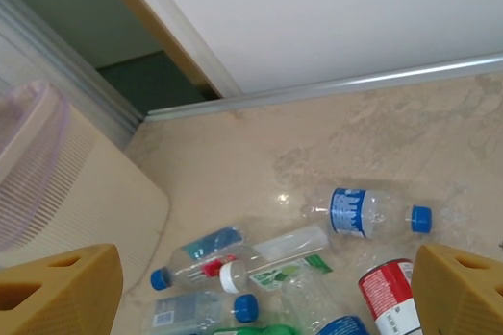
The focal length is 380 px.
Input: After rotating the image a quarter turn to the left, would the blue cap @ (x=245, y=304) sit below or above the blue Pocari bottle @ (x=374, y=214)?
Output: Below
Input: Turn the image a quarter turn anticlockwise: which of the blue cap @ (x=245, y=304) or the blue Pocari bottle @ (x=374, y=214) is then nearer the right-hand edge?
Output: The blue cap
Input: If the arm swaps the places of the blue cap @ (x=245, y=304) and the blue Pocari bottle @ (x=374, y=214), which way does the blue Pocari bottle @ (x=374, y=214) travel in the image, right or left?
Output: Left
Input: Pulling a blind down over this picture from the top, which disappears first: the blue cap @ (x=245, y=304) or the blue Pocari bottle @ (x=374, y=214)?
Output: The blue Pocari bottle
